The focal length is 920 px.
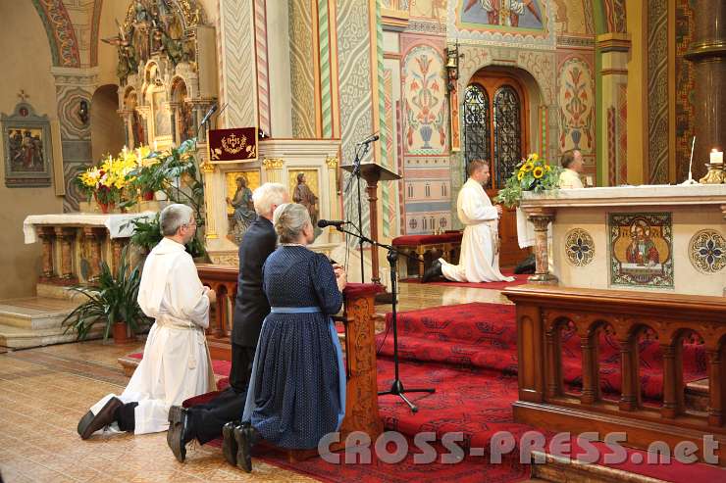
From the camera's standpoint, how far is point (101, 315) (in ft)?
34.2

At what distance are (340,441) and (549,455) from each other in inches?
52.5

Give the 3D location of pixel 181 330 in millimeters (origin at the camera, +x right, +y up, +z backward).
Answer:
(-1219, -601, -6176)

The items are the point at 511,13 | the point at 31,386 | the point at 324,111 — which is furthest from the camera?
the point at 511,13

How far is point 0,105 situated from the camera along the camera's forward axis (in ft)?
46.6

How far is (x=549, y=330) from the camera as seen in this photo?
5180 mm

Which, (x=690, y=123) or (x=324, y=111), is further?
(x=690, y=123)

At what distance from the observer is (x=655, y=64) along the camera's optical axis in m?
14.4

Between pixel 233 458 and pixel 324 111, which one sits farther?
pixel 324 111

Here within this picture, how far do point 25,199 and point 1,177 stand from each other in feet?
1.63

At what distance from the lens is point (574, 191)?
8031mm

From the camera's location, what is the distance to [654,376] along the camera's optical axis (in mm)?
5418

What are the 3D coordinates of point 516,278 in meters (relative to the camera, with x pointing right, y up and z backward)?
(1.85, -0.45, -11.08)

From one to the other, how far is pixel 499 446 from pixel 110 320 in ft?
20.3

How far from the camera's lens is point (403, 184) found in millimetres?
12383

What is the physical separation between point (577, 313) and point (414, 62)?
800cm

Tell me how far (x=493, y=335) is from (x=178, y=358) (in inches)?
92.6

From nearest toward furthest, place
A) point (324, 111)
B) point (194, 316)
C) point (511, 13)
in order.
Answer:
1. point (194, 316)
2. point (324, 111)
3. point (511, 13)

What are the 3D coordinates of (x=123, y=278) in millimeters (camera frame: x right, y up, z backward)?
(-2681, -417, -10250)

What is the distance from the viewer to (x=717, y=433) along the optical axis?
445 cm

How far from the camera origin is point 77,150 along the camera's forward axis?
49.2 feet

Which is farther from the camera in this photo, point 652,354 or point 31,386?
point 31,386

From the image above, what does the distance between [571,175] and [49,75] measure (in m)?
8.76
